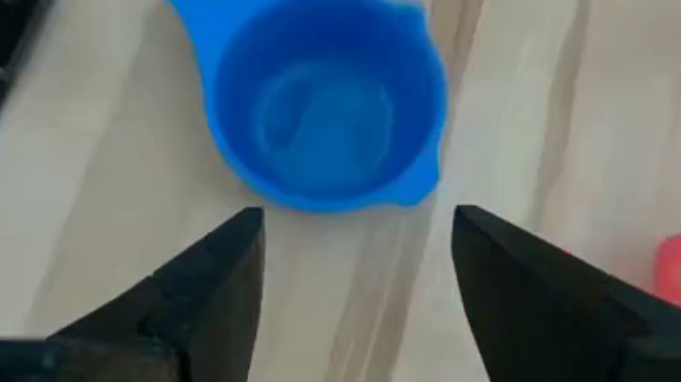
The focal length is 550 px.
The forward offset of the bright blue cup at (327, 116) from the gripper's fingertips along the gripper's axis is 12.0 centimeters.
